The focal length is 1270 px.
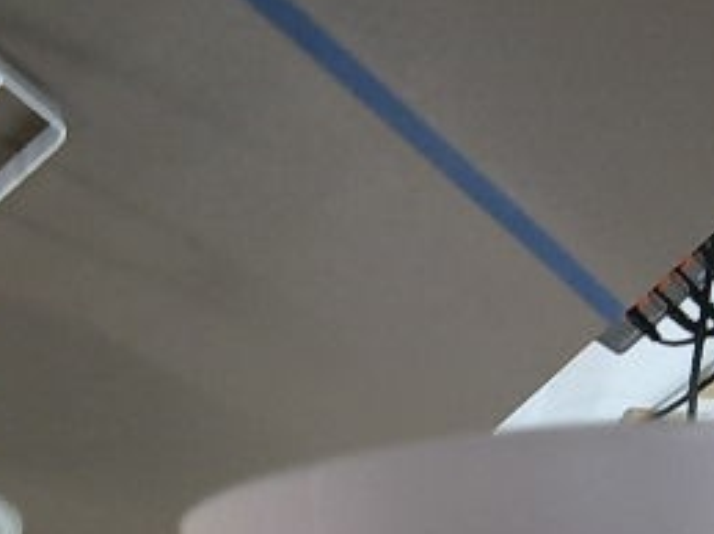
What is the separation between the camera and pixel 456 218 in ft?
1.588

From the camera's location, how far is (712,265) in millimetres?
570

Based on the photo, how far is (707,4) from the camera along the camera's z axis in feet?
1.512

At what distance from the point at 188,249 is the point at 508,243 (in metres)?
0.125

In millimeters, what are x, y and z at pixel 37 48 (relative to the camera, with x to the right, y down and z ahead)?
(-97, -67, 403)

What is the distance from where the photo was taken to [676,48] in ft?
1.535

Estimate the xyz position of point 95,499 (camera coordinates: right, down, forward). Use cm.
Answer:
(-10.4, 9.3, 51.2)

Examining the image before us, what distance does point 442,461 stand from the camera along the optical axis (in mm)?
106

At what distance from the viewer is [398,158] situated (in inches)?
18.17

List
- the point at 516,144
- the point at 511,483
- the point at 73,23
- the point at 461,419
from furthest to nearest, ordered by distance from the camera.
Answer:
the point at 461,419, the point at 516,144, the point at 73,23, the point at 511,483

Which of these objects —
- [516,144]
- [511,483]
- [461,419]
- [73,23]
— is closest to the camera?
[511,483]

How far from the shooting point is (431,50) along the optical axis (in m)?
0.441

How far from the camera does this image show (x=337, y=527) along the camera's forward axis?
0.350ft

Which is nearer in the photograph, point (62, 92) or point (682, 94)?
point (62, 92)

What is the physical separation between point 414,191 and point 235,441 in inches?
5.08

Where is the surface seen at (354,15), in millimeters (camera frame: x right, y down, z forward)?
(-1, -83, 426)

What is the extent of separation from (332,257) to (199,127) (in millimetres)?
75

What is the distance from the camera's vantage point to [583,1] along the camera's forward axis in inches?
17.61

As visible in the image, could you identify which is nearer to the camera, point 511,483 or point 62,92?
point 511,483

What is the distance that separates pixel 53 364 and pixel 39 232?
0.186 ft

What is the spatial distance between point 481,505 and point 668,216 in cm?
42.7

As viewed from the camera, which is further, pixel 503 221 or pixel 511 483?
pixel 503 221

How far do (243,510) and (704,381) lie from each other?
64.2 cm
